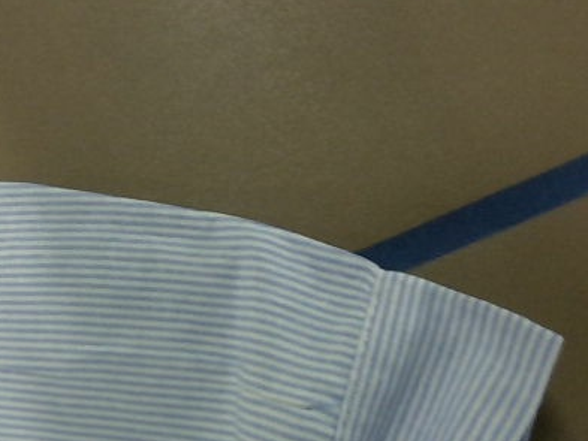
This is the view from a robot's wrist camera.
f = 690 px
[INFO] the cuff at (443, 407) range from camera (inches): 6.8
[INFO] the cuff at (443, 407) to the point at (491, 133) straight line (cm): 7.5
